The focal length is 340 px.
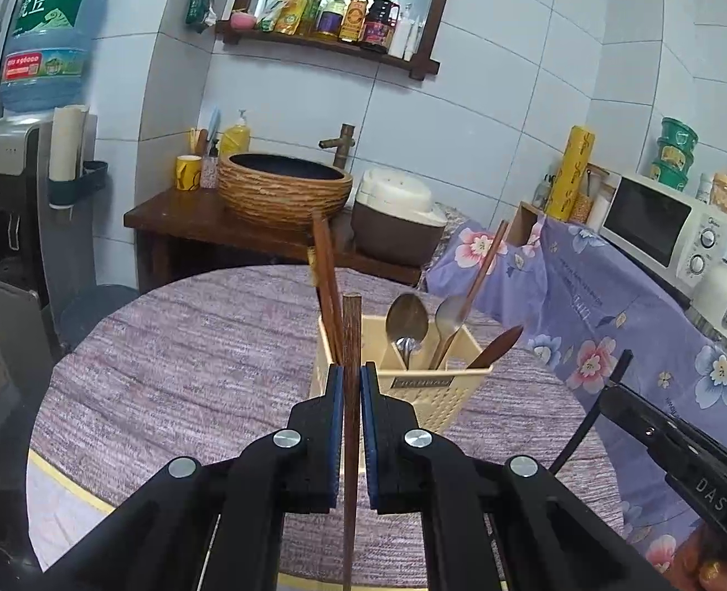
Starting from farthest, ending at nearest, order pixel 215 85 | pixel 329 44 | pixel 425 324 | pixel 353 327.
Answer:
pixel 215 85 > pixel 329 44 > pixel 425 324 > pixel 353 327

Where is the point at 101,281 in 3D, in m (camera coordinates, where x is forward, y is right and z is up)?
(0.849, -0.835, 0.040)

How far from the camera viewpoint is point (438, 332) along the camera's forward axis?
316mm

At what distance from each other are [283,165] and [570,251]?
3.134 feet

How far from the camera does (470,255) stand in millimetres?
835

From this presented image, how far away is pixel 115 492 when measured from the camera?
0.678 ft

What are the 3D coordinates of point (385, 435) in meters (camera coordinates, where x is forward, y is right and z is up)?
(0.083, 0.006, -0.036)

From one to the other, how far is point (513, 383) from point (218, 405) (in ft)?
1.445

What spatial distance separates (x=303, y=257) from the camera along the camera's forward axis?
79.1 cm

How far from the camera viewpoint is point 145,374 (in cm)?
33.7

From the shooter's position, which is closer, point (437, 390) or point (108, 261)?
point (437, 390)

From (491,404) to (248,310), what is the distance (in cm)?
39.3

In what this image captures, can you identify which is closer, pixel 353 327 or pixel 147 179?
pixel 353 327

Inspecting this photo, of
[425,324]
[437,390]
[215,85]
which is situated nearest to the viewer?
[437,390]

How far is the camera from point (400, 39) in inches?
33.66

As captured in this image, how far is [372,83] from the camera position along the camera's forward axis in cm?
99.8

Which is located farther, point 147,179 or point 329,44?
point 329,44

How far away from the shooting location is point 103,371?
0.310 meters

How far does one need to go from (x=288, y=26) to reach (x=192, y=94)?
38.4cm

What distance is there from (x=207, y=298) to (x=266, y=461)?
0.490 metres

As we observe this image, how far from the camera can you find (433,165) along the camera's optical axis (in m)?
1.161

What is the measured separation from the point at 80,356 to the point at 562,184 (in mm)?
1349

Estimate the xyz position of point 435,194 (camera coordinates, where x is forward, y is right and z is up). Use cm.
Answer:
(121.6, 27.1, 37.6)
